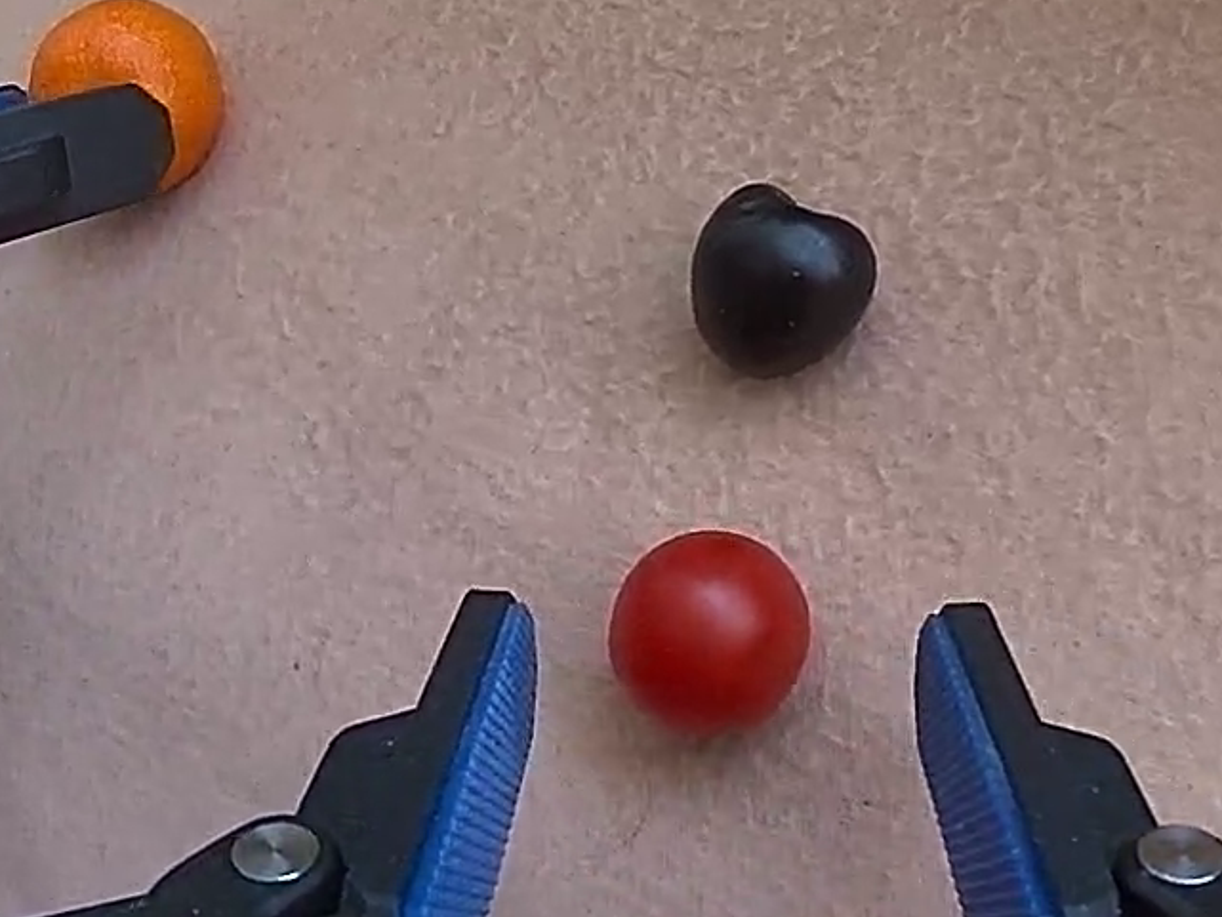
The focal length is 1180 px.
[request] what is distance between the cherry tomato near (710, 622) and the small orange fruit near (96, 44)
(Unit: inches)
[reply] Approx. 5.7 inches
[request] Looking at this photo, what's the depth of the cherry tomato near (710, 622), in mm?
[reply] Approx. 130 millimetres
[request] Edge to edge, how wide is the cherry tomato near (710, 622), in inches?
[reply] Approx. 0.9 inches
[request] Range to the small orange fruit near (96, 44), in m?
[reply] Approx. 0.180 metres
